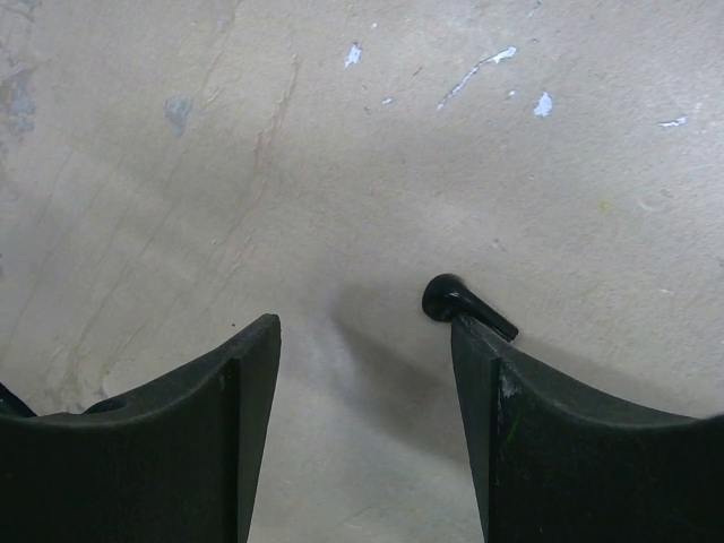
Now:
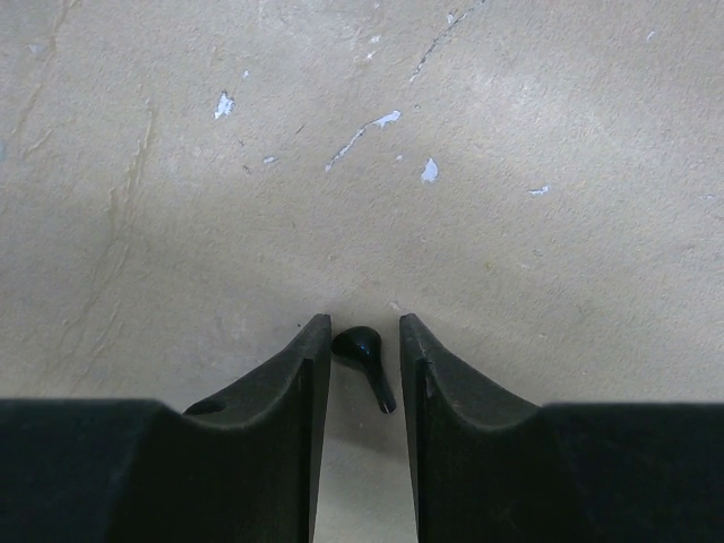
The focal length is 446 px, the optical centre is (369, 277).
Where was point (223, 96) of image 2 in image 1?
[353, 47]
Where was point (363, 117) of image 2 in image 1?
[478, 55]
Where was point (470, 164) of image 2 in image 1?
[589, 96]
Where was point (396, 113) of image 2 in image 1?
[512, 49]
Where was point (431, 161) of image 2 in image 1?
[546, 95]
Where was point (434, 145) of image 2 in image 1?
[550, 78]
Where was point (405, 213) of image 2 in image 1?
[513, 149]
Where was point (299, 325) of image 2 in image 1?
[399, 257]
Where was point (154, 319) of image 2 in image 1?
[278, 244]
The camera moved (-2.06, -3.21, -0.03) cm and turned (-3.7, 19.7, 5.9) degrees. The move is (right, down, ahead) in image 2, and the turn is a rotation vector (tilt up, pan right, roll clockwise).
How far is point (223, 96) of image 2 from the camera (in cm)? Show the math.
Same point in image 1: (353, 47)
Lens distortion: small
Without the rotation = (353, 47) rotated by (3.7, -19.7, -5.9) degrees = (158, -2)
Parallax in y = -2 − 96 = -98 px
Pixels from centre = -2 − 277 = -279 px
Depth = (focal length × move down − pixels from centre × move ahead) ÷ parallax = (446 × (-3.21) − (-279) × (-0.03)) ÷ (-98) = (-1431.66 − 8.37) ÷ (-98) = -1440.03 ÷ (-98) = 14.7 cm
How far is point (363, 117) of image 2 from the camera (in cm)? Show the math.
Same point in image 1: (478, 55)
Lens distortion: small
Without the rotation = (478, 55) rotated by (3.7, -19.7, -5.9) degrees = (298, 19)
Parallax in y = 19 − 117 = -98 px
Pixels from centre = 19 − 277 = -258 px
Depth = (focal length × move down − pixels from centre × move ahead) ÷ parallax = (446 × (-3.21) − (-258) × (-0.03)) ÷ (-98) = (-1431.66 − 7.74) ÷ (-98) = -1439.4 ÷ (-98) = 14.7 cm
